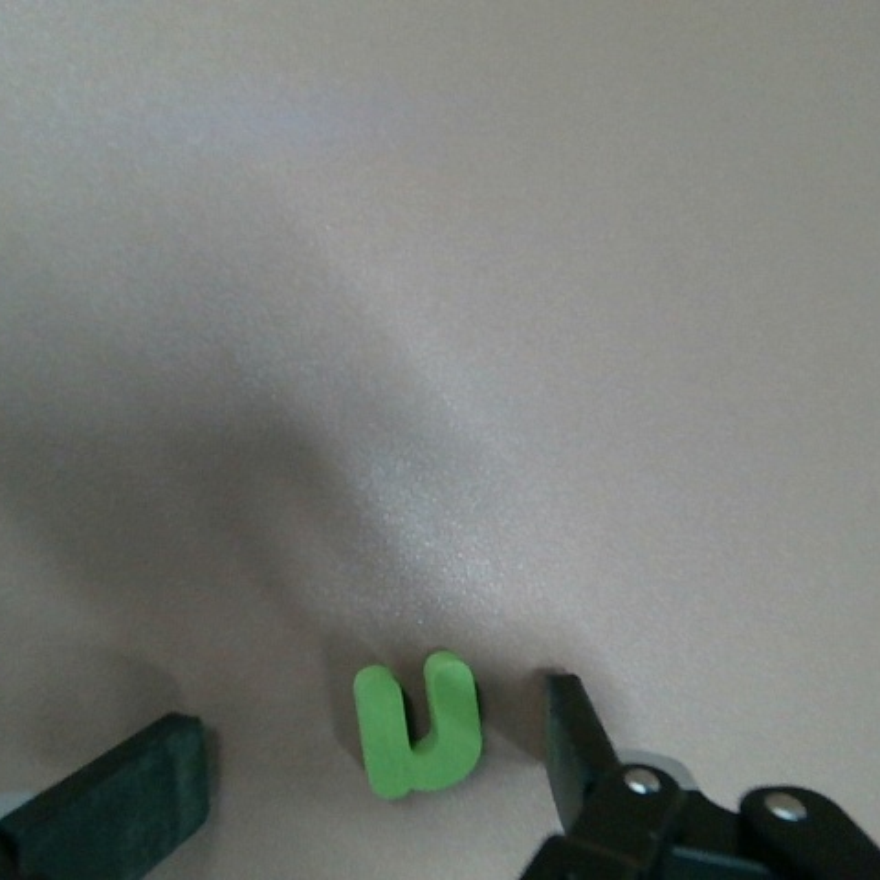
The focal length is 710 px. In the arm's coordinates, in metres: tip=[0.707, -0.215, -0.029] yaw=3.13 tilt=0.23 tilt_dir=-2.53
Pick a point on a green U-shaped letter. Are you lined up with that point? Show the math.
Green U-shaped letter: pixel (402, 769)
Going straight down, the gripper lands at: (373, 701)
Gap right in the picture ≈ 0.001 m
Gap up in the picture ≈ -0.003 m
Picture right, in the arm's axes = (cos(yaw), sin(yaw)) = (cos(3.13), sin(3.13)) = (-1.000, 0.012)
Picture up, in the arm's axes = (-sin(yaw), cos(yaw)) = (-0.012, -1.000)
Move = gap right * picture right + gap up * picture up = 0.001 * (-1.000, 0.012) + (-0.003) * (-0.012, -1.000) = (-0.001, 0.003) m
Goal = tip + move = (0.707, -0.215) + (-0.001, 0.003) = (0.706, -0.212) m
Distance to move = sqrt((-0.001)^2 + 0.003^2) = 0.003 m
Lined up (within 0.02 m)? 0.003 < 0.02, so yes
